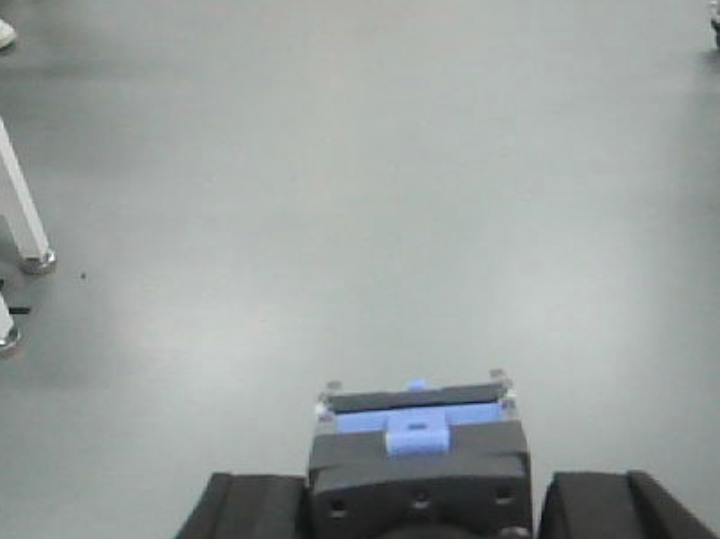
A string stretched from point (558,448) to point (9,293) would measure 1.05 m.
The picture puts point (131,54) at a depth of 2.31 m.
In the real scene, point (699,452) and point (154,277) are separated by 1.04 m, point to point.
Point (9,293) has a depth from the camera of 1.71 m.
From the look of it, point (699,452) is 1.38 m from the camera.
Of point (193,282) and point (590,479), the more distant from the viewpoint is point (193,282).
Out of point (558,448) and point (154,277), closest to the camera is point (558,448).
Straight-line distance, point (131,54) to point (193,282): 0.87 m.
